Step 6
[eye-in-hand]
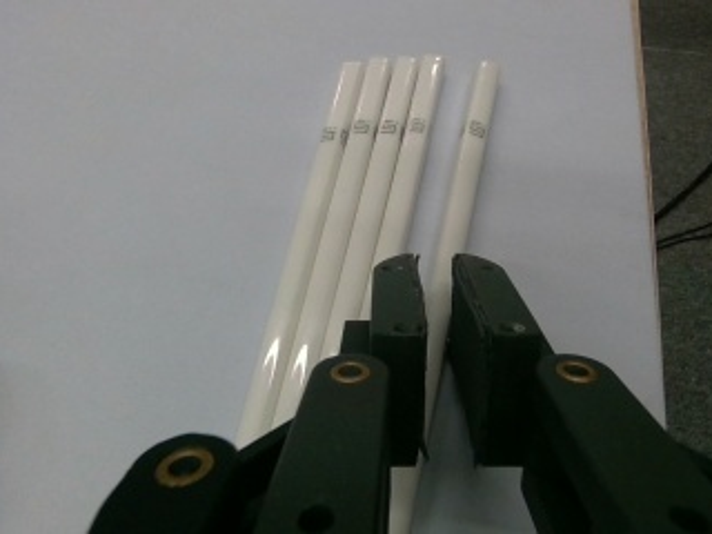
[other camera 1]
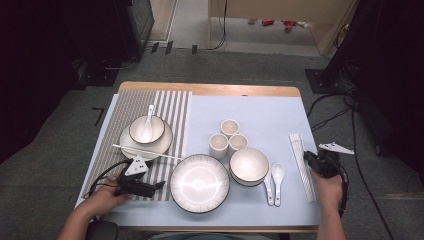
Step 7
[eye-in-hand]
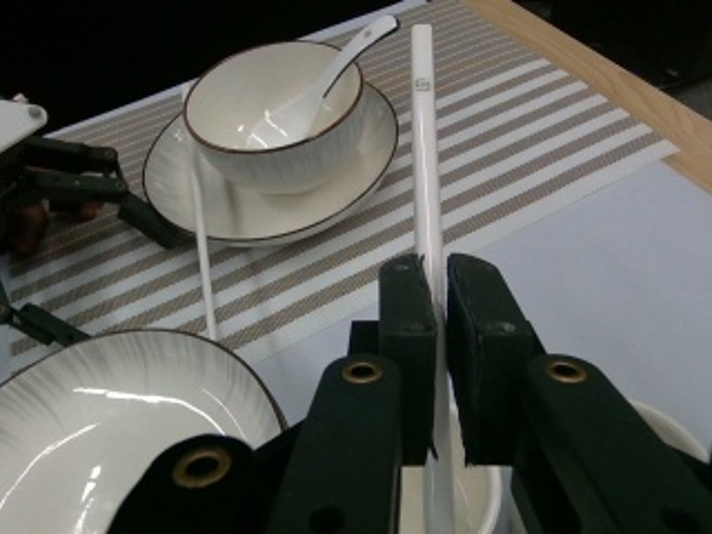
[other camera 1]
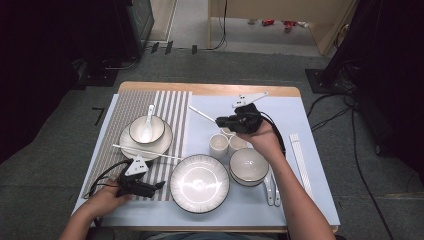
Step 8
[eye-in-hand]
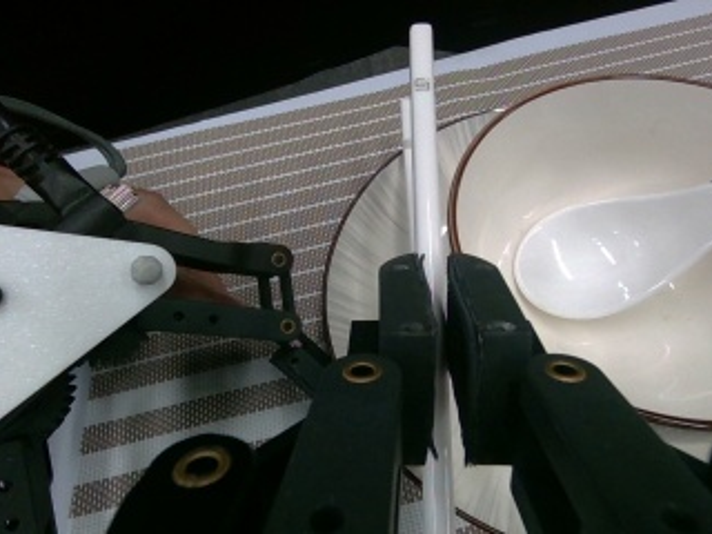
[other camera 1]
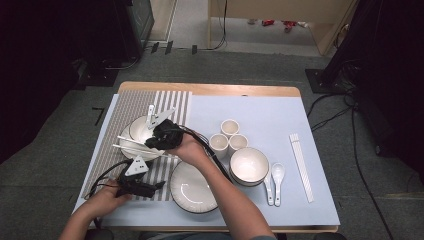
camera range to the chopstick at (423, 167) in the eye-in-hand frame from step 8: 118mm
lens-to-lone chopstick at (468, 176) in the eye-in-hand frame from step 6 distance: 130mm
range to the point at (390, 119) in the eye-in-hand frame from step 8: 269mm
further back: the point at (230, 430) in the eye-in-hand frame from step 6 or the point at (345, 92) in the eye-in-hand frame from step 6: The point at (345, 92) in the eye-in-hand frame from step 6
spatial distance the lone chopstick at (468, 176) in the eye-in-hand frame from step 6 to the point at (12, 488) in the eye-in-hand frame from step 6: 128mm
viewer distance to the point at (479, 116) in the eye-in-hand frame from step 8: 217mm
